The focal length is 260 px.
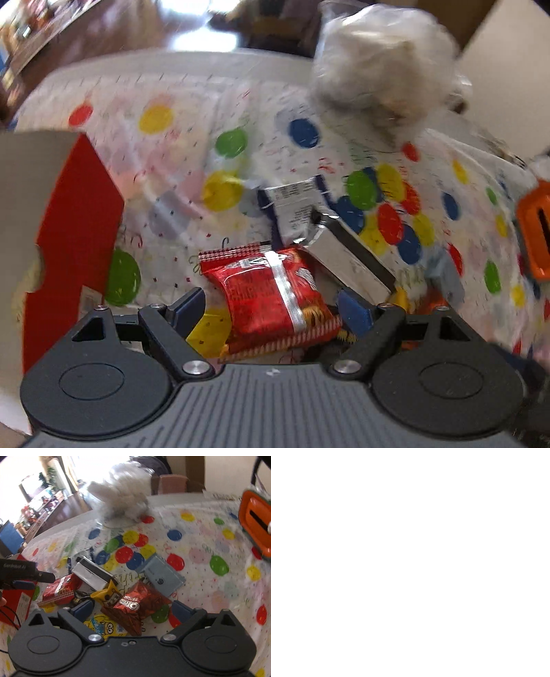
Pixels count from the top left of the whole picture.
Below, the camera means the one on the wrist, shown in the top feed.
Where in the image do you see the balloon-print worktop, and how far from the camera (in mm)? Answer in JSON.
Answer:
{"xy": [171, 145], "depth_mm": 268}

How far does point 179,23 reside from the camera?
1.707m

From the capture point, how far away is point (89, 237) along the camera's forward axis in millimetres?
165

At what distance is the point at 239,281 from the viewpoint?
0.197m

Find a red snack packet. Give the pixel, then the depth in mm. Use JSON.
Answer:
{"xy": [270, 296], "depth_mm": 191}

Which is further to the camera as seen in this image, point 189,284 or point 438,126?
point 438,126

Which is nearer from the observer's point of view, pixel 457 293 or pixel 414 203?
pixel 457 293

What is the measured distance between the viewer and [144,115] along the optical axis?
278 mm

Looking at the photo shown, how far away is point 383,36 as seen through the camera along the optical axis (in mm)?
186

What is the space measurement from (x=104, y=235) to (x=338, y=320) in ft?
0.692

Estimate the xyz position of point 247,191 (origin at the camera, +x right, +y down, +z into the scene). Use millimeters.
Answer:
(-25, -39, 264)

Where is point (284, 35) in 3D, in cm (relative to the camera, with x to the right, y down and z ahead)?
(8.6, -133.2, 140.6)

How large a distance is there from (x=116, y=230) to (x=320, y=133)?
0.878 feet

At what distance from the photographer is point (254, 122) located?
30.3 centimetres

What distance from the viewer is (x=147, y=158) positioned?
0.256 metres

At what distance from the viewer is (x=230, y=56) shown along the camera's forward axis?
1.170ft

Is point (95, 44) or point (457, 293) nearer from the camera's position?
point (457, 293)

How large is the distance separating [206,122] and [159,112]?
68mm

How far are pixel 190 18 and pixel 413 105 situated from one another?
259.8 centimetres
